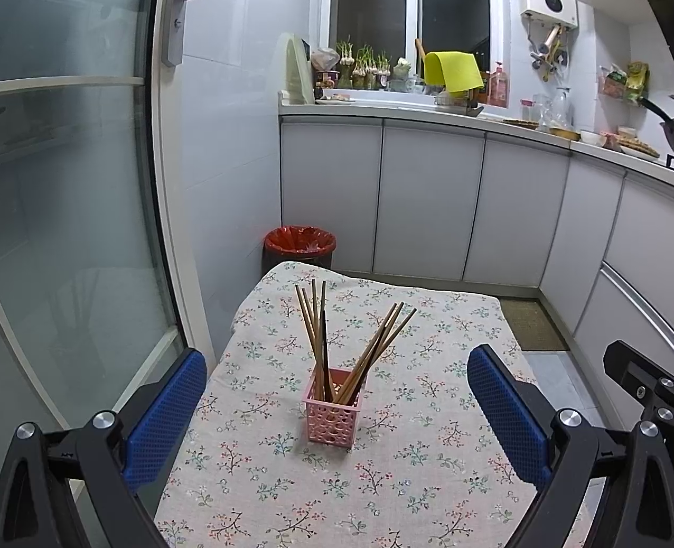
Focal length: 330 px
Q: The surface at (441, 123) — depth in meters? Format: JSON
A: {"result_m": 1.09}
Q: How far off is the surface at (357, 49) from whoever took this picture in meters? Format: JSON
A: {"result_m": 1.51}
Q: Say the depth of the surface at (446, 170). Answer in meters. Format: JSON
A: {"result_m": 1.17}
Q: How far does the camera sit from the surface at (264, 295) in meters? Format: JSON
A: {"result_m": 0.74}
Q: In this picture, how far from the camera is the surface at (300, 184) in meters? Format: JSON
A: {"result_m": 1.28}
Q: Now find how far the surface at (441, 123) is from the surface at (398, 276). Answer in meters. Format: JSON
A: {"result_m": 0.67}
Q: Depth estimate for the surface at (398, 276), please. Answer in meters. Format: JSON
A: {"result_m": 1.40}
